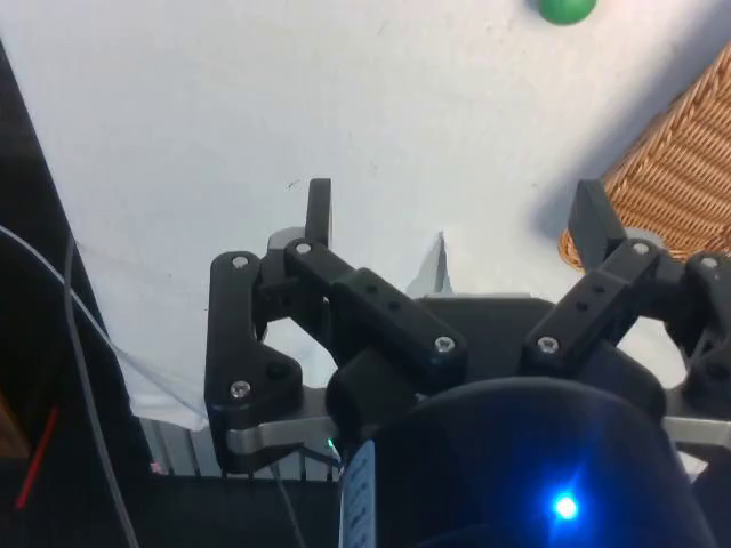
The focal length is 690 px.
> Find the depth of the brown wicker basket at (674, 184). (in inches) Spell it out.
twenty-five inches
